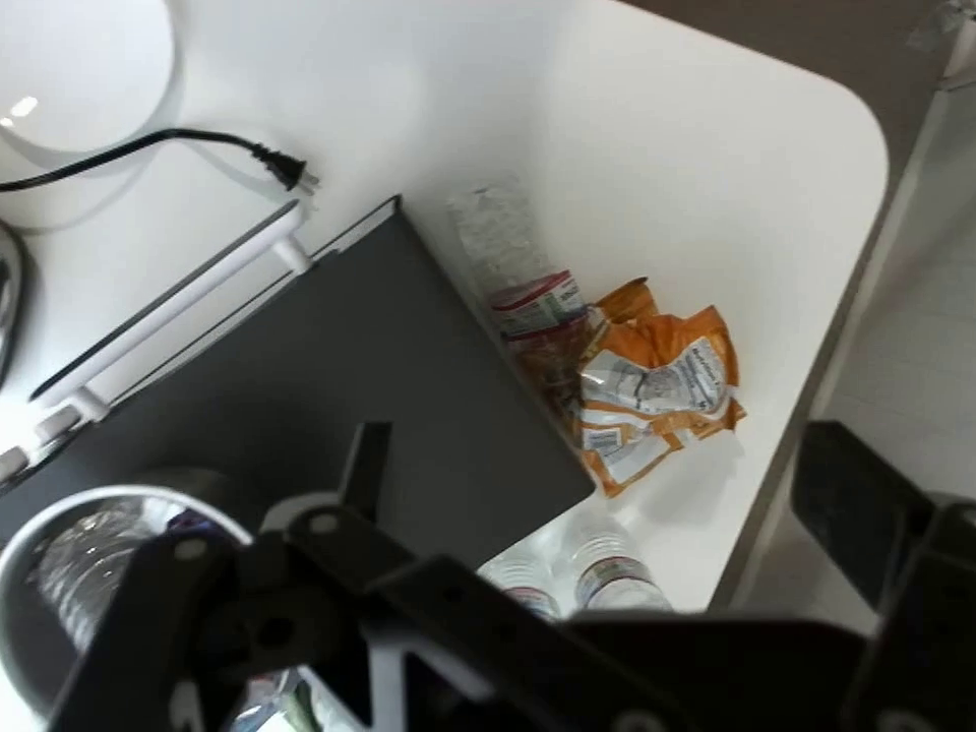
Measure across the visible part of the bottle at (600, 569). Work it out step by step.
Real size: about 5.5 cm
Edges: (574, 585), (635, 550)
Size in the image = sqrt((635 - 574)^2 + (585 - 550)^2) = 70 px
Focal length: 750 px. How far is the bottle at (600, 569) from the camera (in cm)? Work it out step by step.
Depth = focal length * real size / size in the image = 750 * 5.5 / 70 = 58.9 cm
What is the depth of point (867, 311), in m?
1.328
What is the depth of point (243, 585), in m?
0.110
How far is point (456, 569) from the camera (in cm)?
9.7
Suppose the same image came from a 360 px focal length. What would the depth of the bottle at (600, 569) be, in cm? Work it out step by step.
Depth = focal length * real size / size in the image = 360 * 5.5 / 70 = 28.3 cm
